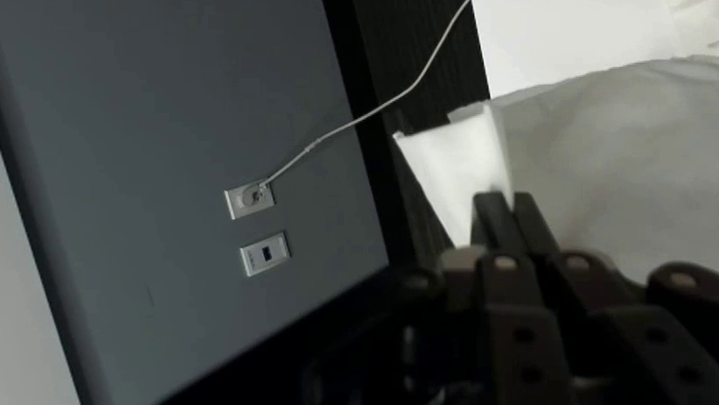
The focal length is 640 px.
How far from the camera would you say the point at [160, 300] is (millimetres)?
1420 mm

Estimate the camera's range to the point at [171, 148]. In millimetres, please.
1426 mm

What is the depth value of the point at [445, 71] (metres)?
1.504 m

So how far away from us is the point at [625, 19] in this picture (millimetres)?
391 mm

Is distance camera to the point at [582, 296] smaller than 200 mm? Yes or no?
Yes

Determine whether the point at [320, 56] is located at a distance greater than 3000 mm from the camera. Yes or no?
No

